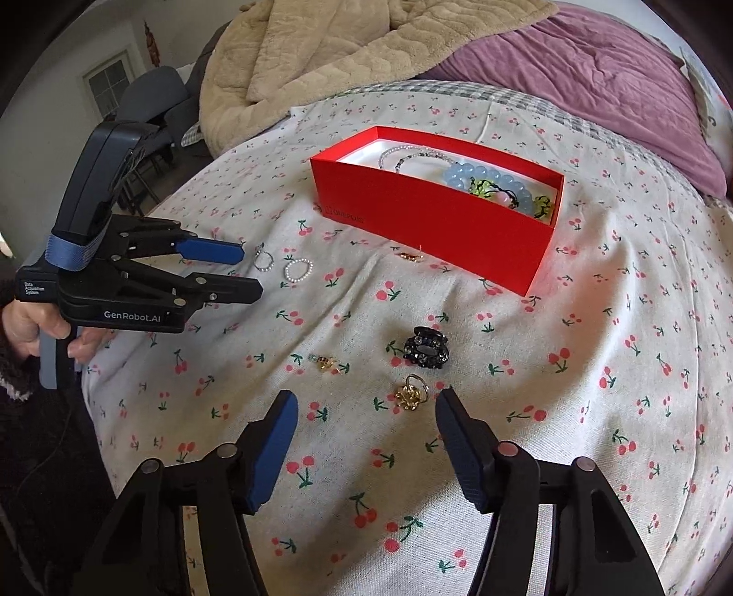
(1) What's the camera's distance to pixel column 535, row 224, in cm? Return JSON.
Solution: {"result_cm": 12.3}
(2) Straight-line distance, pixel column 326, row 441 to pixel column 600, row 356, in cm? Return JSON.
Solution: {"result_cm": 15.2}
(3) How far away does pixel column 300, row 214 sit from the point where this was shot, in cm? Return JSON.
Solution: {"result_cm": 23.2}
(4) Which is further into the scene, pixel column 270, row 344 or pixel column 326, row 441? Return JSON.
Solution: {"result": "pixel column 270, row 344"}
(5) At what distance from the camera does pixel column 583, row 384 appear, in cm? Return JSON.
Solution: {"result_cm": 10.7}
